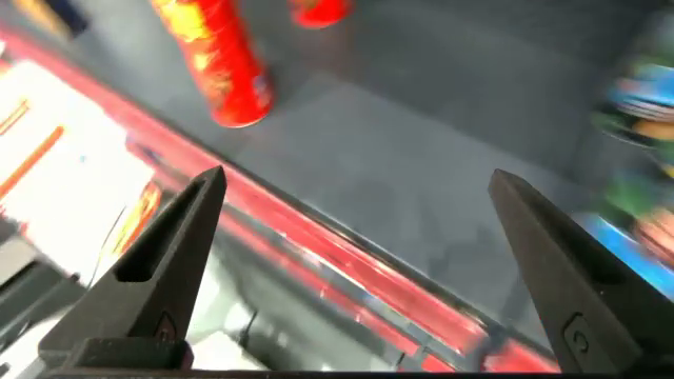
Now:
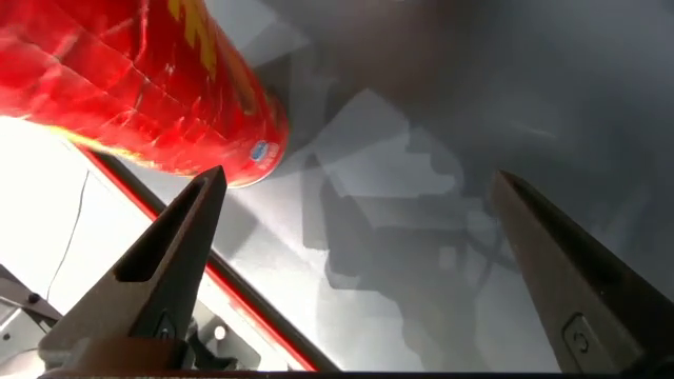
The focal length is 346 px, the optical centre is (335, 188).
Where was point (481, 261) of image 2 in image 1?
[398, 138]
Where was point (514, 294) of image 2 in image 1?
[422, 153]
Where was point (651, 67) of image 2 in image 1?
[485, 28]
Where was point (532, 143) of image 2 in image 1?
[421, 73]
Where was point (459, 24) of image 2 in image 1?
[369, 21]
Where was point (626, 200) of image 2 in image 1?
[484, 94]
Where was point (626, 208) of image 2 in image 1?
[484, 99]
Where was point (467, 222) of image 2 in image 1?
[386, 118]
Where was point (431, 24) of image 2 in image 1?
[352, 24]
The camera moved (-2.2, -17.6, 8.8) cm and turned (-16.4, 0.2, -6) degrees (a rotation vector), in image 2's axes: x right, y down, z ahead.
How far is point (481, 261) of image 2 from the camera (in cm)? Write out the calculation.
Same point in image 1: (398, 138)
Lens distortion: small
Corrected for the turn = (398, 138) rotated by (16.4, -0.2, 6) degrees = (413, 37)
Disparity in y = 37 - 261 = -224 px
Pixels from centre = 37 - 188 = -151 px
Depth = (focal length · move down - pixels from centre · move ahead) / disparity = (346 · (-17.6) - (-151) · 8.8) / (-224) = (-6089.6 - (-1328.8)) / (-224) = -4760.8 / (-224) = 21.3 cm
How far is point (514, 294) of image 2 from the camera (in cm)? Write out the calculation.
Same point in image 1: (422, 153)
Lens distortion: small
Corrected for the turn = (422, 153) rotated by (16.4, -0.2, 6) degrees = (436, 58)
Disparity in y = 58 - 294 = -236 px
Pixels from centre = 58 - 188 = -130 px
Depth = (focal length · move down - pixels from centre · move ahead) / disparity = (346 · (-17.6) - (-130) · 8.8) / (-236) = (-6089.6 - (-1144)) / (-236) = -4945.6 / (-236) = 21.0 cm
